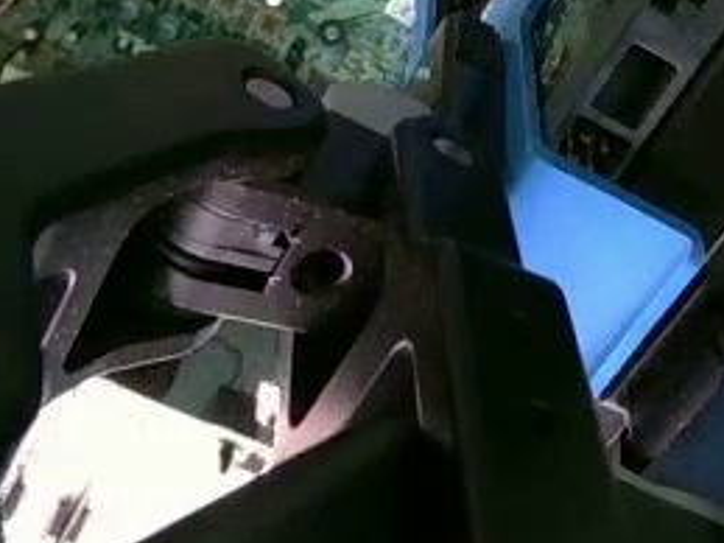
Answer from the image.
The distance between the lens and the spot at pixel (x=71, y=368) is 10 cm.
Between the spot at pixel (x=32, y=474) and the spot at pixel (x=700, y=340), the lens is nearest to the spot at pixel (x=700, y=340).
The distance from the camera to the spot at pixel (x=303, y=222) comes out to 11 cm.
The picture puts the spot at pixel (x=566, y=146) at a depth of 14 cm.
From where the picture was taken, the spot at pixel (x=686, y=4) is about 13 cm away.
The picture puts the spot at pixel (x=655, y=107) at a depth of 13 cm.
